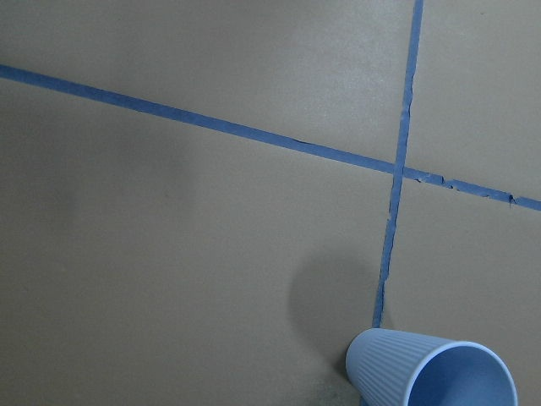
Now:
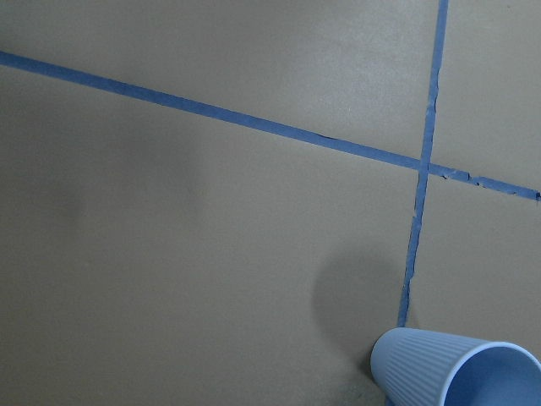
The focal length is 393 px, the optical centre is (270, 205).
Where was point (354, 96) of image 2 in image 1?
[330, 102]
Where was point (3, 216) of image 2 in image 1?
out of view
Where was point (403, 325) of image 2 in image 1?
[378, 326]
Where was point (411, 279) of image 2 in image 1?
[385, 281]
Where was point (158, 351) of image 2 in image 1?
[135, 353]
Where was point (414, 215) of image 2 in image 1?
[389, 217]
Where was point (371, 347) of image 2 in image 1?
[346, 347]
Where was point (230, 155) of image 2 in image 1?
[207, 160]
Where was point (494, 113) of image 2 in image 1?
[467, 118]
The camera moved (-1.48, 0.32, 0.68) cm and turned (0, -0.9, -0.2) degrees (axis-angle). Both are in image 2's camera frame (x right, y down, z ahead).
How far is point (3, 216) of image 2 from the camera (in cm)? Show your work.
Match in image 1: out of view, so can't triangulate
Depth ≈ 27.8 cm
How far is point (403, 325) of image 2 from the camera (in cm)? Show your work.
Match in image 1: (378, 326)
Lens distortion: small
With the camera's turn undone = (378, 326) rotated by (0, 0.9, 0.2) degrees = (384, 327)
Shift in x = 384 - 403 = -19 px
Pixels from centre = 384 - 270 = 114 px
Depth = (focal length × move right - pixels from centre × move ahead) / shift = (393 × (-1.48) - 114 × 0.68) / (-19) = (-581.64 - 77.52) / (-19) = -659.16 / (-19) = 34.7 cm
